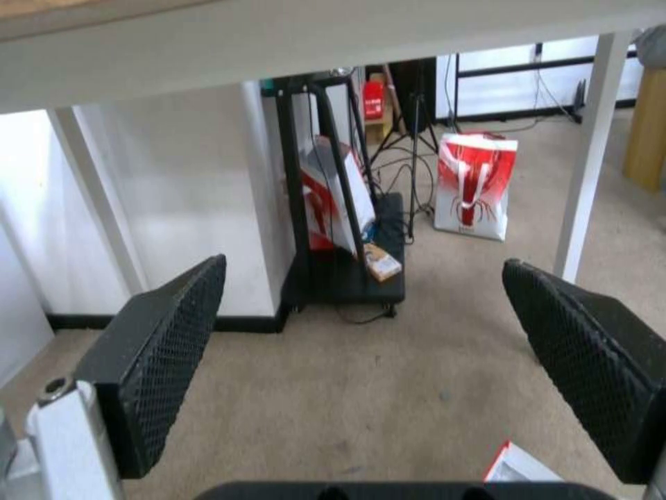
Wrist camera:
- the red lobster-print bag at (x=476, y=183) width estimate: 11 inches
- depth reading for the food delivery bag at (x=517, y=467): 17 inches
